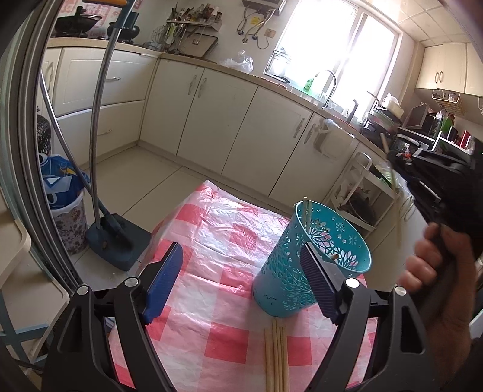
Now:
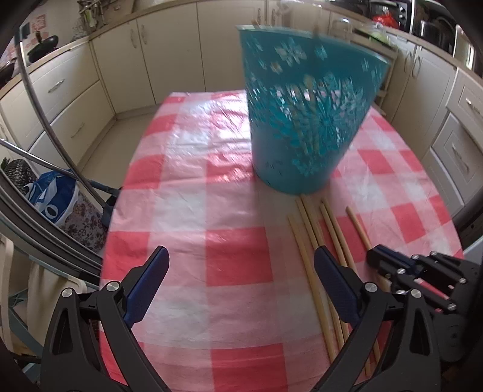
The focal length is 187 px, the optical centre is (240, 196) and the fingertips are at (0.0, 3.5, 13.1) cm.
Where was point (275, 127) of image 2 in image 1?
[284, 283]
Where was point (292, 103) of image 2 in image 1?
[301, 280]
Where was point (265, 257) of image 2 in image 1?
[244, 349]
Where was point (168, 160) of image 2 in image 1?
[195, 255]
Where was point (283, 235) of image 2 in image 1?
[258, 339]
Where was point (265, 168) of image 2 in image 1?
[262, 296]
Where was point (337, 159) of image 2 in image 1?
[309, 306]
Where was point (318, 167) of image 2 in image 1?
[296, 308]
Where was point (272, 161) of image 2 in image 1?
[270, 296]
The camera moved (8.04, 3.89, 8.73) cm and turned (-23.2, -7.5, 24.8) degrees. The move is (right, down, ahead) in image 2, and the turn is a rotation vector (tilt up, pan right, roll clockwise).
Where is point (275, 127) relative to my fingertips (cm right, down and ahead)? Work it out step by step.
Match in image 1: (284, 283)
Lens distortion: too large to triangulate
Estimated depth: about 14.2 cm
Right of the camera: about 2.8 cm
Down from the camera: about -5.5 cm
Offset = (right, down, depth) - fingertips = (2.8, -5.5, 14.2) - (0.0, 3.5, 13.1) = (2.8, -9.0, 1.1) cm
Would the fingertips close on that exact spot? no
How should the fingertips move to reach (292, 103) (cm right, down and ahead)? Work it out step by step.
Match in image 1: (301, 280)
Lens distortion: too large to triangulate
Estimated depth: about 11.4 cm
Right of the camera: about 3.7 cm
Down from the camera: about -6.4 cm
Offset = (right, down, depth) - fingertips = (3.7, -6.4, 11.4) - (0.0, 3.5, 13.1) = (3.7, -9.9, -1.7) cm
Would the fingertips close on that exact spot? no
